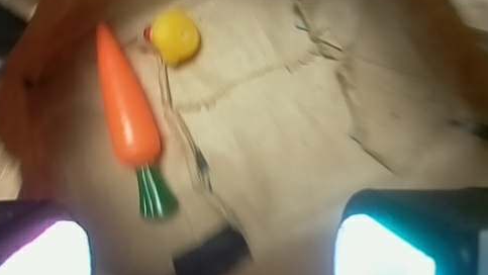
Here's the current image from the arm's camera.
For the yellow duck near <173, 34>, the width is 0.03 metres.
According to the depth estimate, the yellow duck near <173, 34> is 0.21 metres from the camera.
